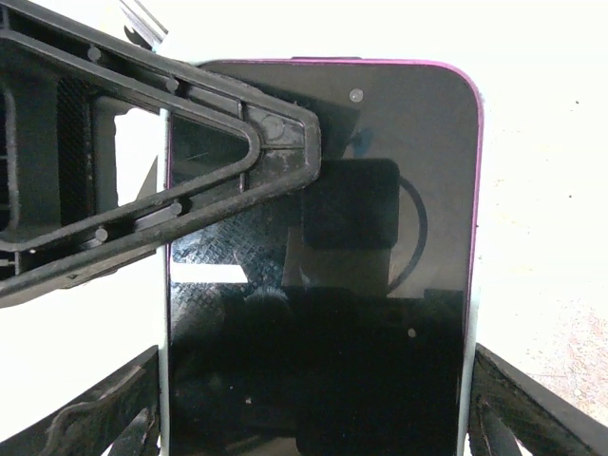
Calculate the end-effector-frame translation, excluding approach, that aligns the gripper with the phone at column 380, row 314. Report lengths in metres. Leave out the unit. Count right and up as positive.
[0.015, 0.016]

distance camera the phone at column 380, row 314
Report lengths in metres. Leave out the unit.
0.088

